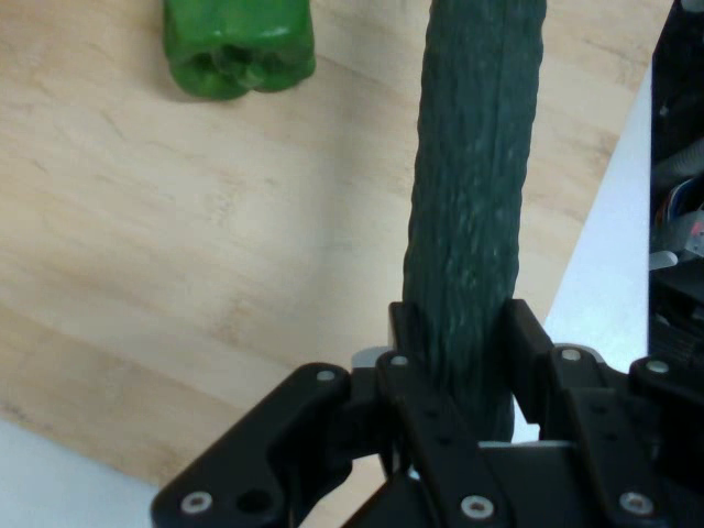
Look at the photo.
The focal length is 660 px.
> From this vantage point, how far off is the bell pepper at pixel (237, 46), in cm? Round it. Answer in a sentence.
Along the camera's viewing axis, the bell pepper at pixel (237, 46) is 27 cm out.
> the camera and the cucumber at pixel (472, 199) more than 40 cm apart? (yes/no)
No
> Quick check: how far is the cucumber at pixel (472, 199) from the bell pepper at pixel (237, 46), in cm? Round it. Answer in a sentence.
The distance of the cucumber at pixel (472, 199) from the bell pepper at pixel (237, 46) is about 13 cm.
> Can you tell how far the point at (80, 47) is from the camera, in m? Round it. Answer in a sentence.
The distance between the lens and the point at (80, 47) is 0.32 m.
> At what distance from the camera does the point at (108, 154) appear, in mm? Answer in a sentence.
The z-distance from the camera to the point at (108, 154) is 315 mm.
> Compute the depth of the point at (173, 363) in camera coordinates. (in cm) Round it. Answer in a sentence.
The z-distance from the camera to the point at (173, 363) is 30 cm.
